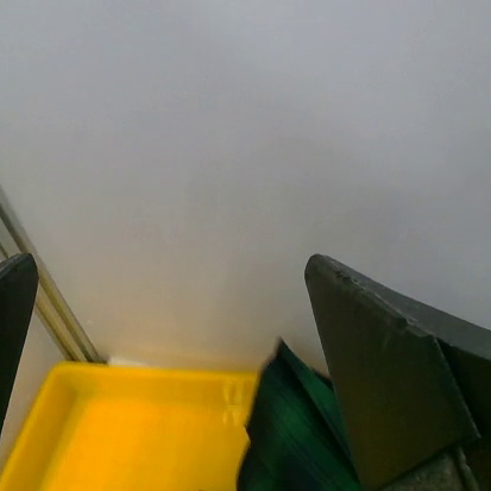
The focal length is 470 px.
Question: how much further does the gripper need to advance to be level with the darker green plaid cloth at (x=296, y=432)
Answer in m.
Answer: approximately 0.035 m

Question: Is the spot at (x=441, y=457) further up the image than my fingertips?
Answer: no

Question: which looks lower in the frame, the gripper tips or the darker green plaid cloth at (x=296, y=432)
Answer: the darker green plaid cloth at (x=296, y=432)

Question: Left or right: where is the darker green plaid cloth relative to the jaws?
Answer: right

